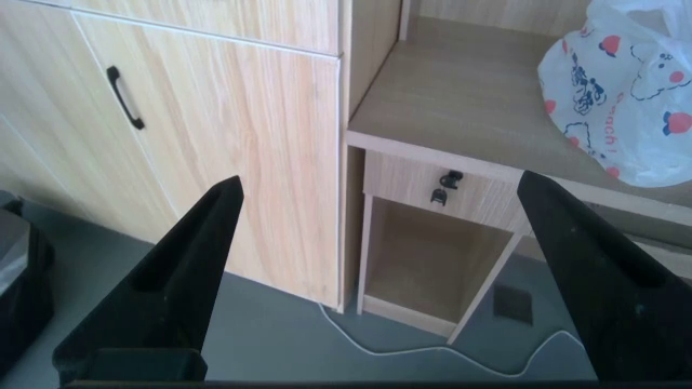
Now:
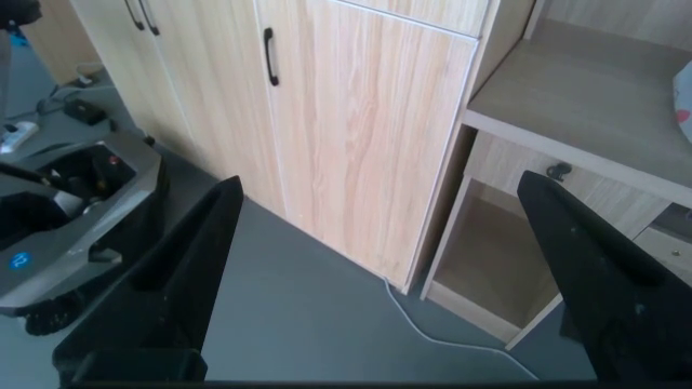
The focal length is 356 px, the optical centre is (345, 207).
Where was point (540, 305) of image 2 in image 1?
[468, 298]
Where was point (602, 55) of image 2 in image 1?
[475, 48]
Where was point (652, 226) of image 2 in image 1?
hidden
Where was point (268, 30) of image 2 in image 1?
[112, 70]
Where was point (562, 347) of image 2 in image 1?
[497, 328]
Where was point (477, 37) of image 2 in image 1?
[337, 55]
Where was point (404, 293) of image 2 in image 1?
[341, 312]
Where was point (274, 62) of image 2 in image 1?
[130, 103]
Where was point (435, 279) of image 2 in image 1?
[366, 293]
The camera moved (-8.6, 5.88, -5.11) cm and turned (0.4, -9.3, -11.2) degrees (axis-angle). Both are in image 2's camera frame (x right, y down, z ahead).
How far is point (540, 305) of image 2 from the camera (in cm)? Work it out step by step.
In image 1: (468, 298)
Lens distortion: small
With the camera's turn undone = (468, 298) rotated by (-0.4, 9.3, 11.2) degrees = (515, 337)
Parallax in y = 337 - 305 = 32 px
Pixels from centre = 337 - 207 = 130 px
Depth = (focal length * move down - pixels from centre * move ahead) / parallax = (356 * 5.88 - 130 * (-5.11)) / 32 = (2093.28 - (-664.3)) / 32 = 2757.58 / 32 = 86.2 cm
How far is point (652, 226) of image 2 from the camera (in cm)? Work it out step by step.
In image 1: hidden, so can't triangulate
Estimated depth ~ 54.5 cm
